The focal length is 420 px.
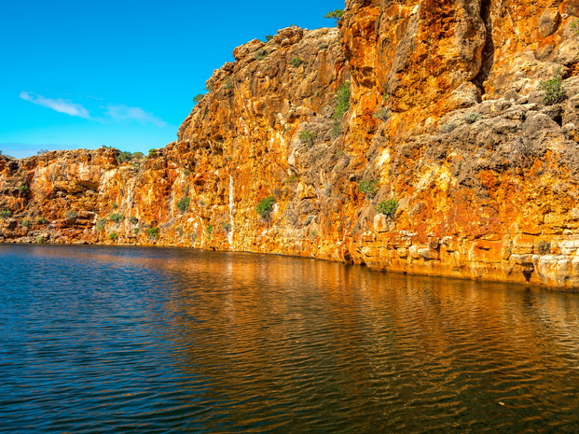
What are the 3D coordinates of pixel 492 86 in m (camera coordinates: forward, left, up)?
(37.39, -18.71, 12.01)

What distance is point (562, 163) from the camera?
1020 inches

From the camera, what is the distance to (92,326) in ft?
58.0

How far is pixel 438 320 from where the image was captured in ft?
60.6

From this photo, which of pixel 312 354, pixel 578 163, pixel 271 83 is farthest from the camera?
pixel 271 83

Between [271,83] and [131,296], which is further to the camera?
[271,83]

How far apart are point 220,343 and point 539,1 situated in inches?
1530

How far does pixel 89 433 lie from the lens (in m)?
8.76

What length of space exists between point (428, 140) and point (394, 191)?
5.87m

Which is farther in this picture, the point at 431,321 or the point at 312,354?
the point at 431,321

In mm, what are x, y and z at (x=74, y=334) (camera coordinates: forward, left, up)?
(16268, 8083, -4402)

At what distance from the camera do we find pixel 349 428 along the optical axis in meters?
8.99

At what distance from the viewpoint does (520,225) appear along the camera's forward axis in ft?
91.8

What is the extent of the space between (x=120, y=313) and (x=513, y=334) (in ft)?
56.3

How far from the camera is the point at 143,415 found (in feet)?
31.5

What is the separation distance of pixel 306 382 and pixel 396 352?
403cm

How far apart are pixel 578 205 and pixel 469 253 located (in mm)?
8205

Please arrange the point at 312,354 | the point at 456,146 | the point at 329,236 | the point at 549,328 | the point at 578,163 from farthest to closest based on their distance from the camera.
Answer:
the point at 329,236 → the point at 456,146 → the point at 578,163 → the point at 549,328 → the point at 312,354

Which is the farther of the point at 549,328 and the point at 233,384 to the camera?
the point at 549,328

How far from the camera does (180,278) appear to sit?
35.5 m

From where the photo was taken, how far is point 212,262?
5337 cm

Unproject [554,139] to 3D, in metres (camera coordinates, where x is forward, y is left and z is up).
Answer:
(26.61, -17.35, 5.07)

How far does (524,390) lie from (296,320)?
9934mm
